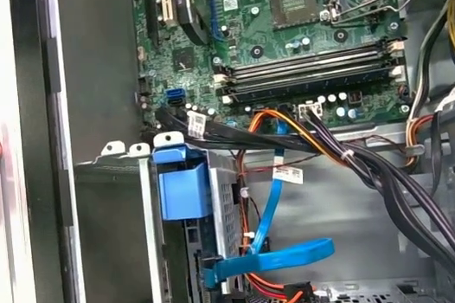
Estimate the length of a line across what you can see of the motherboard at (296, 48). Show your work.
True size ≈ 24.3 cm
Edge pixels: (137, 48), (402, 48)
Size in pixels = 402 − 137 = 265 px
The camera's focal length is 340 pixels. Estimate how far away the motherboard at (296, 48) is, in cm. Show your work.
Depth = focal length × true size ÷ size in pixels = 340 × 24.3 ÷ 265 = 31.2 cm
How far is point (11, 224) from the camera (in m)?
0.405
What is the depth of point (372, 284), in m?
0.312
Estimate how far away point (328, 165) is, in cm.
32.5
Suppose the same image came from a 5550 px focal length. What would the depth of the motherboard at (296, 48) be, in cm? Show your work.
Depth = focal length × true size ÷ size in pixels = 5550 × 24.3 ÷ 265 = 508.9 cm
